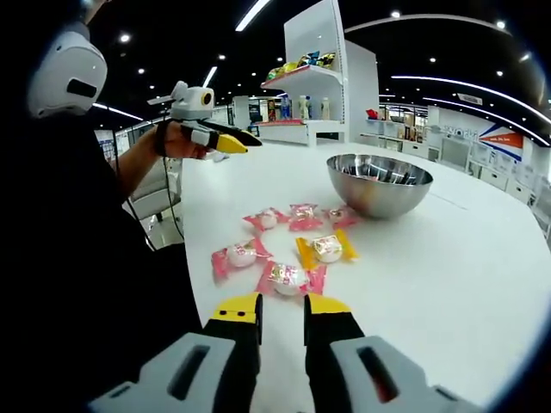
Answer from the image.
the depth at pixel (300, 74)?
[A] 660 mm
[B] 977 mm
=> [B]
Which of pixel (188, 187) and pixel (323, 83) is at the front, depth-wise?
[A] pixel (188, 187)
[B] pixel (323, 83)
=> [A]
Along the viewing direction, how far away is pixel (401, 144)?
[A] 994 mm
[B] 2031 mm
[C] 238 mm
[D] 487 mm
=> [B]
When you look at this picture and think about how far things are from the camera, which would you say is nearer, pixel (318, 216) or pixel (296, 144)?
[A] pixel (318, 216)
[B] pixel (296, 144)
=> [A]
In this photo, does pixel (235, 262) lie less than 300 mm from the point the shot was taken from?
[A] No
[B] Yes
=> [B]
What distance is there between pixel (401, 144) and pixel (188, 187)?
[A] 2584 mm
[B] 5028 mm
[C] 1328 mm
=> [A]
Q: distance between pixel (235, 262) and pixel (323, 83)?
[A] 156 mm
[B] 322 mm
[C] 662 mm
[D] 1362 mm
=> [D]
